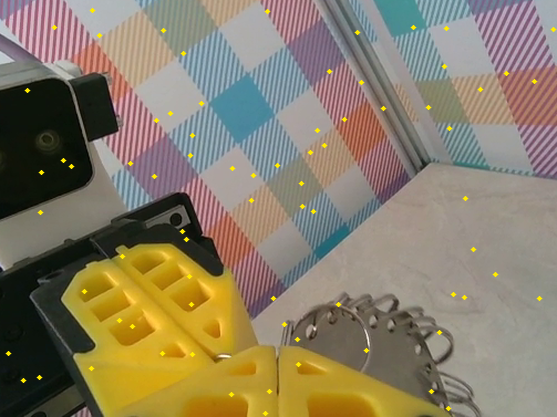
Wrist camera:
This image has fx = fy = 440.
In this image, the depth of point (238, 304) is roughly thirteen centimetres.
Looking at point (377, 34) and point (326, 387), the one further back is point (377, 34).
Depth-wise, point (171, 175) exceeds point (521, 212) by twelve centimetres.
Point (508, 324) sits forty-eight centimetres from the camera.
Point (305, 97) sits eighty centimetres from the camera.
